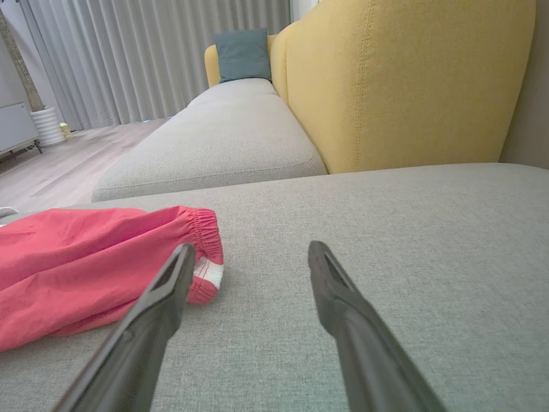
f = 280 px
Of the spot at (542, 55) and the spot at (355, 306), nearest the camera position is the spot at (355, 306).
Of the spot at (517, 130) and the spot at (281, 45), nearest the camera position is the spot at (517, 130).
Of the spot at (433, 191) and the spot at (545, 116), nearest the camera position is the spot at (433, 191).
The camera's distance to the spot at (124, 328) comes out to 6.7 centimetres.
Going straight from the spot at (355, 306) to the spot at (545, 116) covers 63.9 centimetres.
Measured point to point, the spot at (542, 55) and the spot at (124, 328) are 71.1 centimetres apart.
